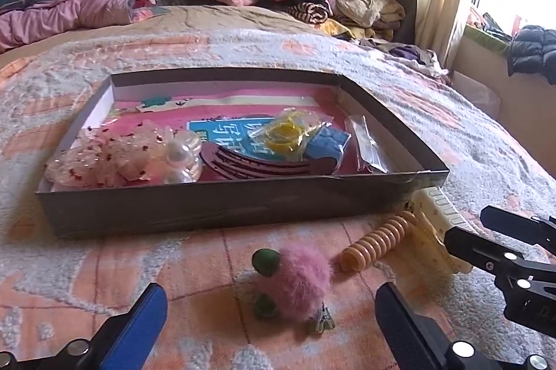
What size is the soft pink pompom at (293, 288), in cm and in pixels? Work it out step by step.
Real size ≈ 3.4 cm
Opposite edges: (279, 310), (319, 251)
Size in pixels = √((319 − 279)² + (310 − 251)²) = 71 px
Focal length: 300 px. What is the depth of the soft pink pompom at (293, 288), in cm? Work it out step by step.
Distance from the camera = focal length × real size ÷ size in pixels = 300 × 3.4 ÷ 71 = 14.4 cm
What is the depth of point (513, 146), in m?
0.396
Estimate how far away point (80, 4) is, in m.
0.794
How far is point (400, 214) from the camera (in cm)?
19.7
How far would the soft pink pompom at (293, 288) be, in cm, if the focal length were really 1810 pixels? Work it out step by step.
Distance from the camera = focal length × real size ÷ size in pixels = 1810 × 3.4 ÷ 71 = 86.7 cm
